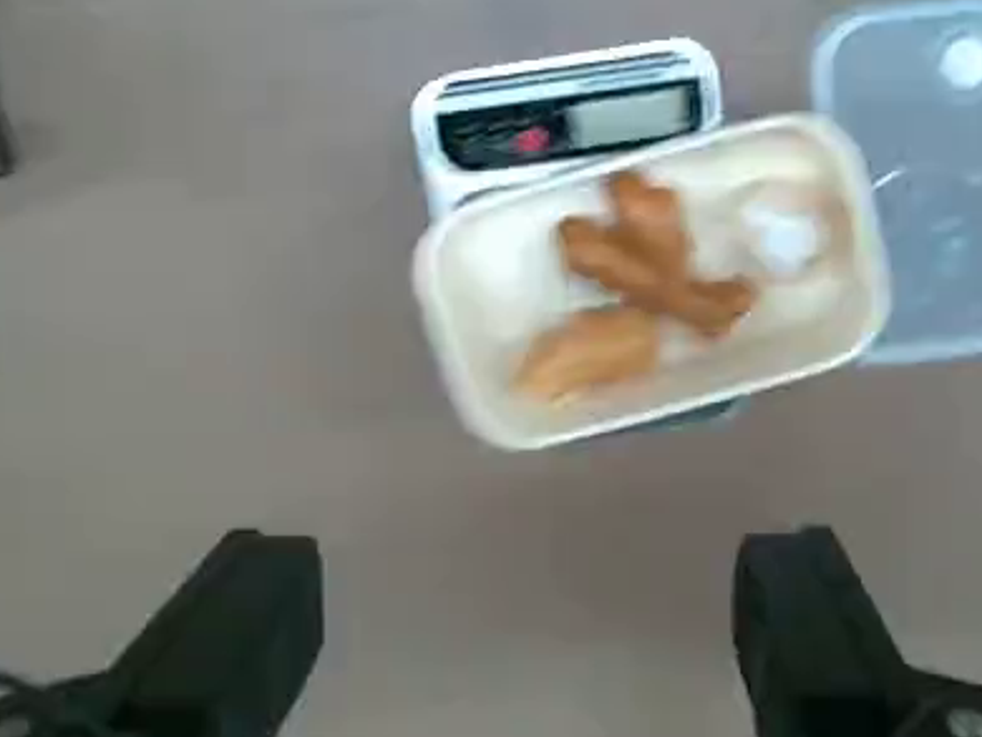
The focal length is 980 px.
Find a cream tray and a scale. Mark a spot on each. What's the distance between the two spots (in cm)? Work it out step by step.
Cream tray: at (477, 295), depth ~ 47.0 cm
Scale: at (562, 109), depth ~ 48.7 cm
Offset across the image ~ 10.1 cm
Depth offset = 48.7 - 47.0 = 1.7 cm
Distance = sqrt(offset across the image**2 + depth offset**2) = sqrt(10.1**2 + 1.7**2) = 10.2 cm
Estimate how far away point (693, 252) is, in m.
0.478
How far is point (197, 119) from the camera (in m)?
0.505
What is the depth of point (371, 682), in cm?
58.8
